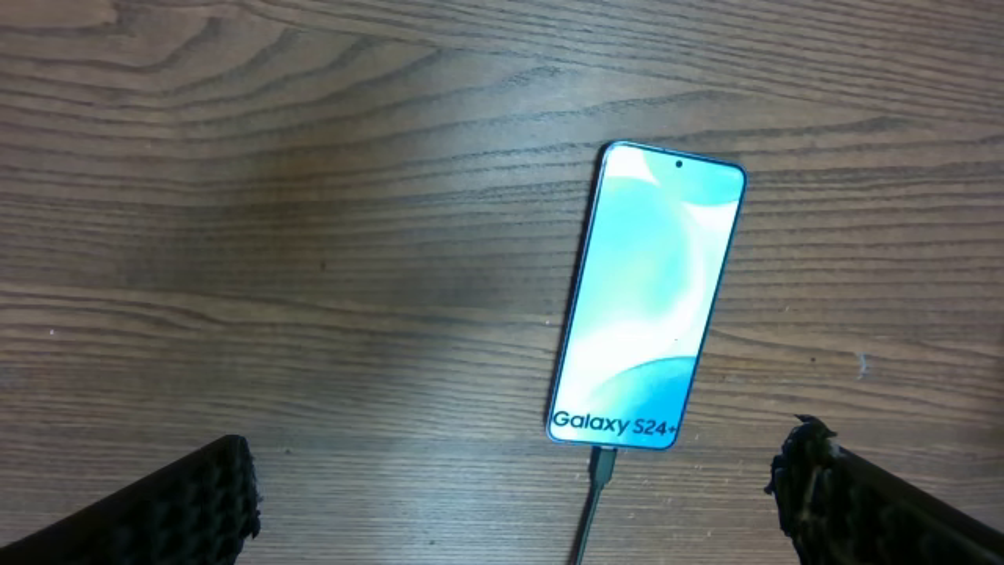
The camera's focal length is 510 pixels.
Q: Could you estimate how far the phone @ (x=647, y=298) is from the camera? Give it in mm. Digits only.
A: 259
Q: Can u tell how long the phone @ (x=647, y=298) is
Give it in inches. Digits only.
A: 6.2
